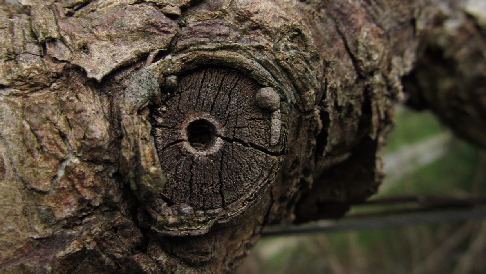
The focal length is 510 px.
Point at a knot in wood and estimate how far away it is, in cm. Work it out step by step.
Position in the image: (213, 148)
Endpoints: (190, 234), (234, 70)
Size in pixels = sqrt((234 - 190)^2 + (234 - 70)^2) = 170 px
Physical size: about 2.3 cm
Depth = focal length * physical size / size in pixels = 510 * 2.3 / 170 = 6.9 cm
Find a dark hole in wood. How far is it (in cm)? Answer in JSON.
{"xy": [201, 134], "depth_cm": 7.1}
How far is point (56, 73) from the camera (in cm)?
6.7
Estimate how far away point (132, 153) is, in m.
0.065
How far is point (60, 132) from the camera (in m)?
0.066
